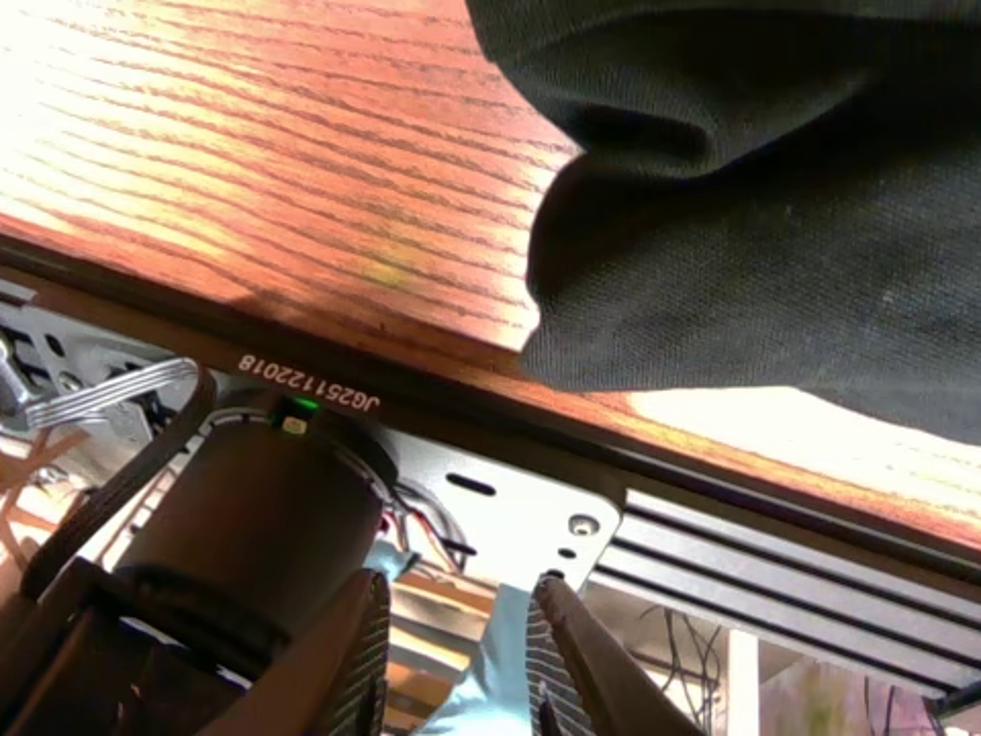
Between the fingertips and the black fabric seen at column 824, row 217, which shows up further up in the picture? The black fabric seen at column 824, row 217 is further up in the picture.
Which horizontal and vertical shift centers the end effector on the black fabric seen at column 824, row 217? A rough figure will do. Slide 6 centimetres to the right and 5 centimetres up.
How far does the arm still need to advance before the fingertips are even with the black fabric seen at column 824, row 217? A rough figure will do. I'd say 4 centimetres.
